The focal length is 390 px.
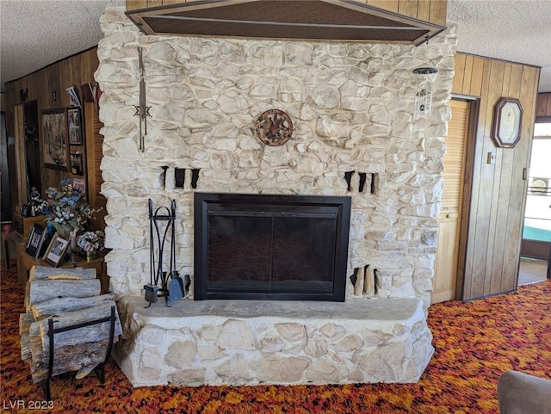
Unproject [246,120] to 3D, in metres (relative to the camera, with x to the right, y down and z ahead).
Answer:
(-0.19, -0.58, 2.64)

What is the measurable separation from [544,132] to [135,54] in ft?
18.1

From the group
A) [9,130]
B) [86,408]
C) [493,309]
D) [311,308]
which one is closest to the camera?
[86,408]

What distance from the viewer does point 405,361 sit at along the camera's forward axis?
257 cm

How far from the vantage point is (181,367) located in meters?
2.47

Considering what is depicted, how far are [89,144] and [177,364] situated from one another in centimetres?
219

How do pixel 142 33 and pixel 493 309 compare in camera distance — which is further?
pixel 493 309

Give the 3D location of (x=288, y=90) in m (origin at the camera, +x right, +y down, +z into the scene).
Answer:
(0.09, -0.77, 2.63)

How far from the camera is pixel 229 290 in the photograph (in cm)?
275

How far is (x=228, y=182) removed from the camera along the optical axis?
2.68 m

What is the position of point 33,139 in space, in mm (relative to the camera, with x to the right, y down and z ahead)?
(-3062, -848, 4984)

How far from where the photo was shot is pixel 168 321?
96.2 inches

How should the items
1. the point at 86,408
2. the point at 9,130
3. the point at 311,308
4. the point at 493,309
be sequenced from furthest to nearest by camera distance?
1. the point at 9,130
2. the point at 493,309
3. the point at 311,308
4. the point at 86,408

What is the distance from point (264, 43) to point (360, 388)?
7.59ft

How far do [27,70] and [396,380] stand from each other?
4.80 meters

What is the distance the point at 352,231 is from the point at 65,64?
10.4 feet

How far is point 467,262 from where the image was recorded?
391 centimetres

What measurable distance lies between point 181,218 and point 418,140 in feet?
5.65

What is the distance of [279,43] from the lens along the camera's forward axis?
2.59 metres

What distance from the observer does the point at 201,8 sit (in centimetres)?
203

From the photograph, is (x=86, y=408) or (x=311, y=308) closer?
(x=86, y=408)

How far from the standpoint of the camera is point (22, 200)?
530cm

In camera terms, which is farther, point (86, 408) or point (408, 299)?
point (408, 299)
